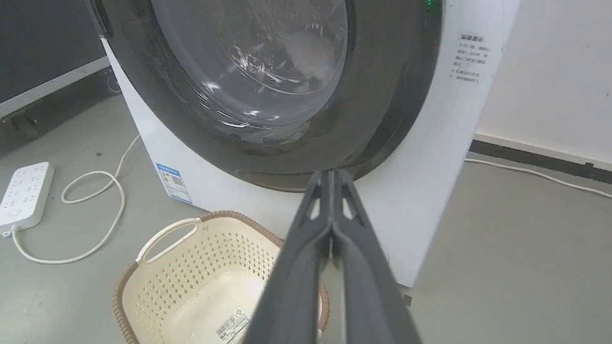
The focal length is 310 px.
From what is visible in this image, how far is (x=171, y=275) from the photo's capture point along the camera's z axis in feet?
1.828

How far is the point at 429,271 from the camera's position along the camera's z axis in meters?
0.632

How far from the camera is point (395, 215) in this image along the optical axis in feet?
1.535

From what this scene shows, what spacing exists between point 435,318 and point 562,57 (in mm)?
657

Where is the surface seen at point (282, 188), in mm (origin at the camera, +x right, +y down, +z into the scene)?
(-36, 25, 475)

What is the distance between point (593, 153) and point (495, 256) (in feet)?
1.420

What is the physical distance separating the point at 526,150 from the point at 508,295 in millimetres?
448

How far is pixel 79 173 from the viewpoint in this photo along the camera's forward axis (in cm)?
90.8

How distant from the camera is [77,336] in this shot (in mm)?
560

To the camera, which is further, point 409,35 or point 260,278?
point 260,278

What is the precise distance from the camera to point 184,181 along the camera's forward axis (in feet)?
2.279

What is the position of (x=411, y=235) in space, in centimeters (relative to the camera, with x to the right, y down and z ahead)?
(16.5, 10.1, 48.0)

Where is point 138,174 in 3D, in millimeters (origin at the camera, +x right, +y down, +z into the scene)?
(-477, 6, 893)

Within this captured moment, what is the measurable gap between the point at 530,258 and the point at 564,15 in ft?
1.775

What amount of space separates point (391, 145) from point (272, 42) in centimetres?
22.6

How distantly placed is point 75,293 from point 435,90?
745mm

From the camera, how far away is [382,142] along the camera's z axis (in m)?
0.337

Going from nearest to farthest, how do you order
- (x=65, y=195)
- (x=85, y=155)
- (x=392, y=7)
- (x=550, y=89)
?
(x=392, y=7) → (x=550, y=89) → (x=65, y=195) → (x=85, y=155)

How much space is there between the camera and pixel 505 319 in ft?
1.800

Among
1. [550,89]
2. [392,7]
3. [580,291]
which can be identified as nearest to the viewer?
[392,7]

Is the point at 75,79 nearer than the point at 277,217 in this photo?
No

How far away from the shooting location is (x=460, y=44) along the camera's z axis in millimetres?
283

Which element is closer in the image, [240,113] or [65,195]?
[240,113]
